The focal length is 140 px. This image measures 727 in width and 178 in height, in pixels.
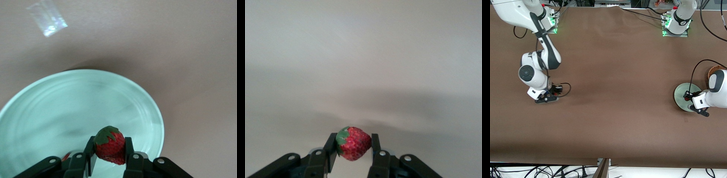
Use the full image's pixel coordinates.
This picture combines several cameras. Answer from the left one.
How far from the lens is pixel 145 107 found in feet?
0.606

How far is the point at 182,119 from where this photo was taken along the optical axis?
0.226m

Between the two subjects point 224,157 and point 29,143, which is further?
point 224,157

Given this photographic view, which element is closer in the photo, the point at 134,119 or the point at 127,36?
the point at 127,36

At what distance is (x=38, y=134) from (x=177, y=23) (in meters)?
0.220

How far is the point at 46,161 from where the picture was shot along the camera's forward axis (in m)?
0.107

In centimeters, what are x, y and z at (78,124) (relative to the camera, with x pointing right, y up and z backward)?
(-5.2, -4.3, -18.3)

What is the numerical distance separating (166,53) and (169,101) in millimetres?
69

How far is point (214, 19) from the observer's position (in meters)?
0.187

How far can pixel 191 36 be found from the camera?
0.614 ft

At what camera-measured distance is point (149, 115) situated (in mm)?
190

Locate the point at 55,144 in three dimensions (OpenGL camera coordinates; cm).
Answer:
(-8.2, -7.0, -18.4)

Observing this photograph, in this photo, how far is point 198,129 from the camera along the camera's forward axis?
240mm

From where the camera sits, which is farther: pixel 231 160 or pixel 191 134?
pixel 231 160

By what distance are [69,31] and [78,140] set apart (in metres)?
0.134

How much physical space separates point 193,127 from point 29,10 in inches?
10.63

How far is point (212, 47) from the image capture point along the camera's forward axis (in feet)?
0.653
